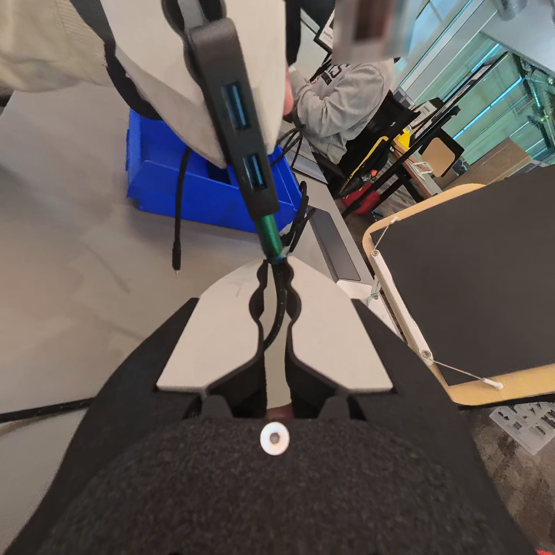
Along the camera's viewing axis, the point at (251, 61) is 88 mm out.
A string stretched from the point at (420, 176) to the point at (347, 119) would measure 1732 mm.
Of the point at (40, 18) and the point at (48, 400), the camera is closer to the point at (40, 18).
The nearer to the camera, of the point at (347, 119) and the point at (440, 5), is the point at (347, 119).
